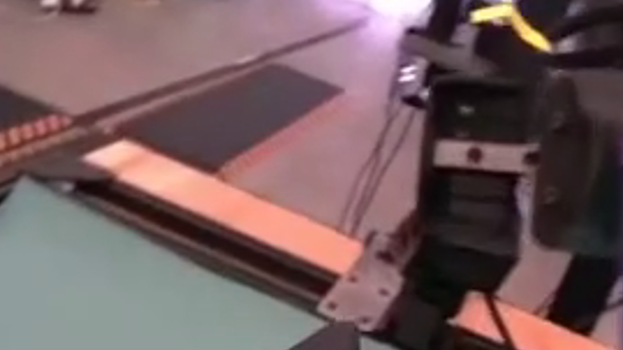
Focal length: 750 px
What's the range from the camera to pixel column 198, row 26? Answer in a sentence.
I'd estimate 4.19 m.
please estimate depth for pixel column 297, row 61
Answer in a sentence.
I'd estimate 4.16 m.
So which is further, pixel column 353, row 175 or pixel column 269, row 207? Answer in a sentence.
My answer is pixel column 353, row 175.
